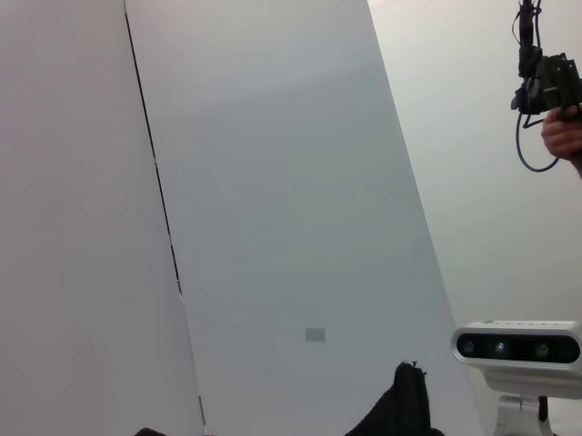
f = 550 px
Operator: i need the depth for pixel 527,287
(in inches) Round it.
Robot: 47 in
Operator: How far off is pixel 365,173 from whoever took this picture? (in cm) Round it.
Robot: 86 cm
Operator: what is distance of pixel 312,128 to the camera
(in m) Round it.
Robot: 0.89 m
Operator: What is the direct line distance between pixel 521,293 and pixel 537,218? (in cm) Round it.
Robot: 17 cm
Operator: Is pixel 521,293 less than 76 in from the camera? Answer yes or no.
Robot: yes
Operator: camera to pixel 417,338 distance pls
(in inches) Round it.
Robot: 32 in
